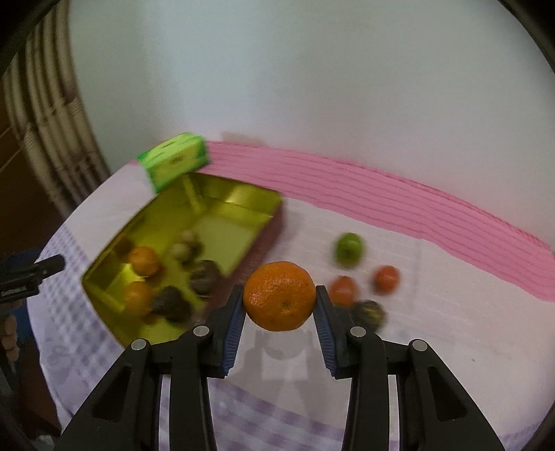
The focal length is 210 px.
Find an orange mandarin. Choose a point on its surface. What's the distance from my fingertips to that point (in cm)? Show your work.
Where the fingertips would meet: at (280, 293), depth ≈ 12.9 cm
Orange mandarin: at (279, 296), depth ≈ 10.0 cm
Ahead = object depth - fingertip depth = 10.0 - 12.9 = -2.9 cm
Right of the fingertips ≈ -0.1 cm
Down from the fingertips ≈ -0.7 cm
Total distance = sqrt(ahead^2 + right^2 + down^2) = sqrt((-2.9)^2 + (-0.1)^2 + (-0.7)^2) = 3.0 cm
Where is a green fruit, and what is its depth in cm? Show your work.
Position in the image: (348, 247)
Opposite edges: (334, 243), (362, 257)
Size in pixels = sqrt((362 - 334)^2 + (257 - 243)^2) = 31 px
Physical size ≈ 3.4 cm
Distance = focal length * physical size / size in pixels = 210 * 3.4 / 31 = 23.0 cm
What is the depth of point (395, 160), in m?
0.337
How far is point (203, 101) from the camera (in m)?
0.419
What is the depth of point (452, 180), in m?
0.295
